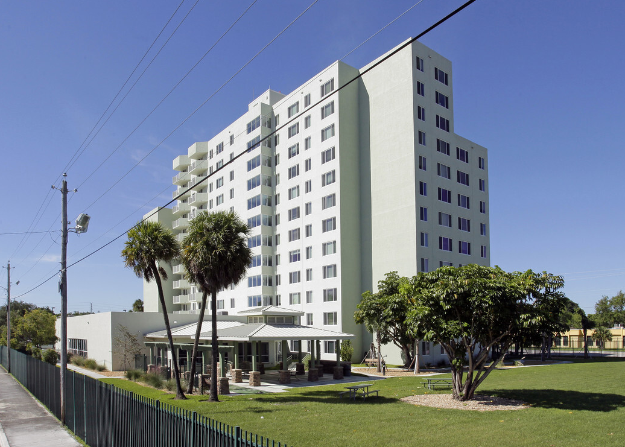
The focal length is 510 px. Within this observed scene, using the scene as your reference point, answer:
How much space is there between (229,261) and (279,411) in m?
6.97

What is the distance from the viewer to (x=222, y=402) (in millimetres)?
22729

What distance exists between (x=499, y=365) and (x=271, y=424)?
32526 mm

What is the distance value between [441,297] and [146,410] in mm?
12606

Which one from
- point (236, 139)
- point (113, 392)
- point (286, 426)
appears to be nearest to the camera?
point (113, 392)

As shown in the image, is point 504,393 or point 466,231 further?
point 466,231

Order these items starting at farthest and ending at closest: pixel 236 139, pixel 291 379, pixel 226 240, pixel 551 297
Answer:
pixel 236 139 → pixel 291 379 → pixel 226 240 → pixel 551 297

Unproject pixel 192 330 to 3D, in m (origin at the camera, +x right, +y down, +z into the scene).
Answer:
(-8.71, 7.76, 36.53)

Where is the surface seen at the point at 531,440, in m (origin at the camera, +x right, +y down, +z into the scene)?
(5.54, 5.51, 12.89)

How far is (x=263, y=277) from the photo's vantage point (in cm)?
5842

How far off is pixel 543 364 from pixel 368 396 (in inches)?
1116

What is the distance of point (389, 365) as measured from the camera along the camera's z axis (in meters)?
45.8

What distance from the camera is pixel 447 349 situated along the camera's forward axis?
2042 centimetres

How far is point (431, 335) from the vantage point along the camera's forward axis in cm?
1903

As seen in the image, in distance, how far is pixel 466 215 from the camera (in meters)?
53.0

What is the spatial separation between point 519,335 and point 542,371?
18.8 meters

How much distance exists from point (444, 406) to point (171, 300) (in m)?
65.8

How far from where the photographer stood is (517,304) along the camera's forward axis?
1900cm

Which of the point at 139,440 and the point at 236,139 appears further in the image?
the point at 236,139

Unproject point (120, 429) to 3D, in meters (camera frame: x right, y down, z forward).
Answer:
(-4.22, 4.54, 11.06)

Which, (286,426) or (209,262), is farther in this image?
(209,262)

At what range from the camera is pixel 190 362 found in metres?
34.5

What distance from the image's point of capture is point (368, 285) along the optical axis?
50.2 meters
